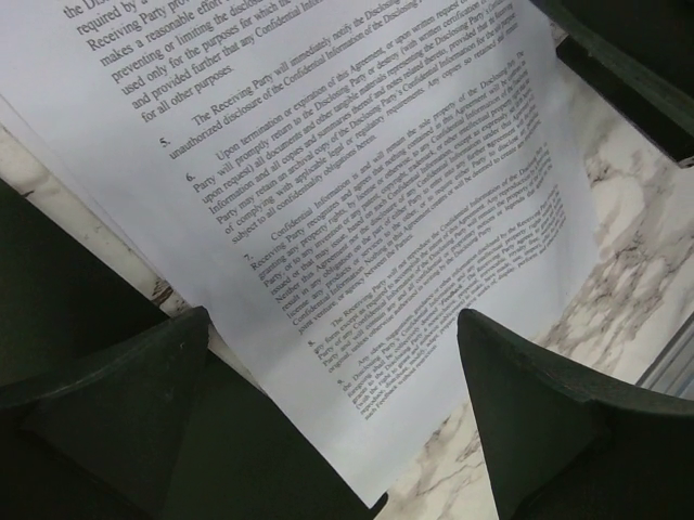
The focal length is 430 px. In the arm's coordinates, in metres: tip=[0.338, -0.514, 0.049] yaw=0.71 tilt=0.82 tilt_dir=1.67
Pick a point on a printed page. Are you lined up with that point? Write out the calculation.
Printed page: pixel (343, 173)
Where the gripper would land, going straight down: (302, 300)
Error right in the picture ≈ 0.018 m
Error up in the picture ≈ 0.048 m
Picture right, in the arm's axes = (cos(yaw), sin(yaw)) = (cos(0.71), sin(0.71)) = (0.758, 0.652)
Picture up, in the arm's axes = (-sin(yaw), cos(yaw)) = (-0.652, 0.758)
Move = error right × picture right + error up × picture up = 0.018 × (0.758, 0.652) + 0.048 × (-0.652, 0.758) = (-0.018, 0.048) m
Target = tip + move = (0.338, -0.514) + (-0.018, 0.048) = (0.320, -0.466) m
Length of the move = √((-0.018)² + 0.048²) = 0.051 m
Lined up (within 0.02 m)? 0.051 ≥ 0.02, so no
